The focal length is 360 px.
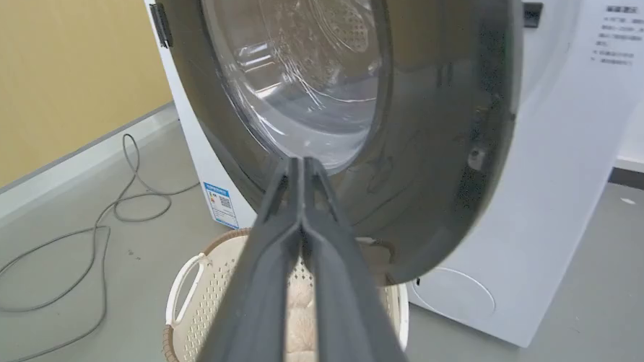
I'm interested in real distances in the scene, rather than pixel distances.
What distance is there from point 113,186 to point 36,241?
0.230 metres

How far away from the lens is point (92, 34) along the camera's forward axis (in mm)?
919

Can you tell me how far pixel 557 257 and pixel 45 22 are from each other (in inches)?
45.69

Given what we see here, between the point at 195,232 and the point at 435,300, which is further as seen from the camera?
the point at 195,232

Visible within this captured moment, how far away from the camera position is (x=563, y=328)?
0.593m

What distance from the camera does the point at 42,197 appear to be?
0.953m

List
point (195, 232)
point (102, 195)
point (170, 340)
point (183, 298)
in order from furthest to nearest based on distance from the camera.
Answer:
point (102, 195) > point (195, 232) > point (183, 298) > point (170, 340)

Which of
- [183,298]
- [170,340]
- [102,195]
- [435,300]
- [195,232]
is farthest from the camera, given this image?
[102,195]

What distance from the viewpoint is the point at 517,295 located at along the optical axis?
489mm

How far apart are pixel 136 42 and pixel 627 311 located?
132.8 cm

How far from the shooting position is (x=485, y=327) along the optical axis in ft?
1.826

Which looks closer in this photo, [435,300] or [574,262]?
[435,300]

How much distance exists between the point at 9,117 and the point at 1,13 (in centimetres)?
25.6

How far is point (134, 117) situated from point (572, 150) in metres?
1.168

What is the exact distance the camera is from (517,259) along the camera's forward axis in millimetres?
454

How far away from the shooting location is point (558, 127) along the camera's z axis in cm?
34.0

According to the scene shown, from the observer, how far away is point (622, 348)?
1.841ft

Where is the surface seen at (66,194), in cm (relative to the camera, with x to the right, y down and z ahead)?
(-73.2, 4.1, 95.7)

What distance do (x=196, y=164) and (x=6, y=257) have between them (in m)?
0.544

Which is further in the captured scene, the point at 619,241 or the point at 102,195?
the point at 102,195

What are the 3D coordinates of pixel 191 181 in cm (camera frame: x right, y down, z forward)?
(-36.5, 0.2, 96.9)

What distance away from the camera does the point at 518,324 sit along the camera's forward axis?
521mm

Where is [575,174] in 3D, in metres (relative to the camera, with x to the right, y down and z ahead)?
(0.247, -0.007, 0.360)
